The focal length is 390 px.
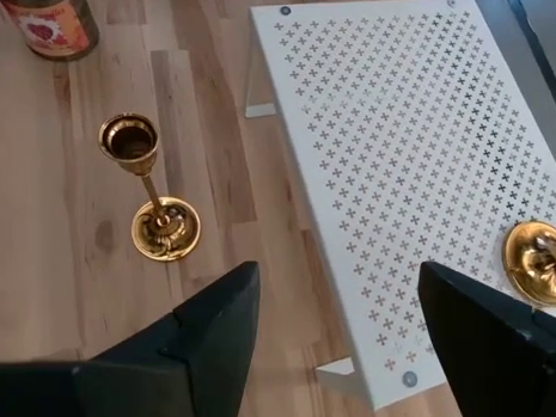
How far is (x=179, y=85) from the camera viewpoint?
46.7 centimetres

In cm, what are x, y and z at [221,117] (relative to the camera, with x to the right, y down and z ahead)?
(-6.5, -10.7, 46.1)

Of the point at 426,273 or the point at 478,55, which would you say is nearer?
the point at 426,273

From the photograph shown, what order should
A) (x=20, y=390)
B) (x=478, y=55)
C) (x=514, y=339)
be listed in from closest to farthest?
(x=20, y=390), (x=514, y=339), (x=478, y=55)

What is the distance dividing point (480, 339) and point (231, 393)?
0.051 m

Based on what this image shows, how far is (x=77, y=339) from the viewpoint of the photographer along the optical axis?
0.366 metres

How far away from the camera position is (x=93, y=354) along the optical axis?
36.4cm

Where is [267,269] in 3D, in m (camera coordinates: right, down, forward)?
(-0.010, 0.064, 0.412)

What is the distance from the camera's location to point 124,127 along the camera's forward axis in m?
0.236

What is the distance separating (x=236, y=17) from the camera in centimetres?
51.2

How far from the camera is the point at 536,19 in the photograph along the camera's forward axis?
6.224 feet

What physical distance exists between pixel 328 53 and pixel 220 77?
19.7 cm

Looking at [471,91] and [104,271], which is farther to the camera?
[104,271]

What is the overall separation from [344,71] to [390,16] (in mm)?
83

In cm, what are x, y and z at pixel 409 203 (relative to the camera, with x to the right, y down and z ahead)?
(10.0, -0.4, 28.6)

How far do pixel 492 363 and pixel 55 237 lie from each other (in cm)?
41.2

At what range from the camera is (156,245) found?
0.398 metres

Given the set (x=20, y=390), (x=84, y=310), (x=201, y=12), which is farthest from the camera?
(x=201, y=12)

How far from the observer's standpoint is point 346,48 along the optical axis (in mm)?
325

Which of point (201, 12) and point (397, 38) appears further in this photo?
point (201, 12)

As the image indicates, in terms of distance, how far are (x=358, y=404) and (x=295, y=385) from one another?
6.6 cm

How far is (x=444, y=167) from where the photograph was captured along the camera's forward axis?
0.988 feet

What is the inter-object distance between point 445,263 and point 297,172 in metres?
0.128
